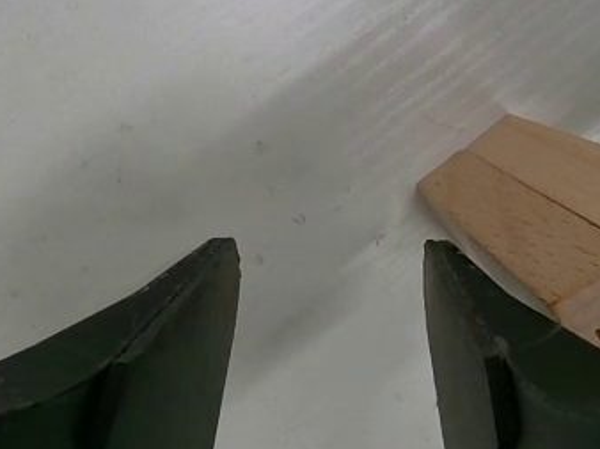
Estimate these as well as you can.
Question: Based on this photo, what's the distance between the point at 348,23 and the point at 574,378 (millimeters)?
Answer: 103

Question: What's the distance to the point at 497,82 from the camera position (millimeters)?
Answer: 160

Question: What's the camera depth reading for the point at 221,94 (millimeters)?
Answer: 156

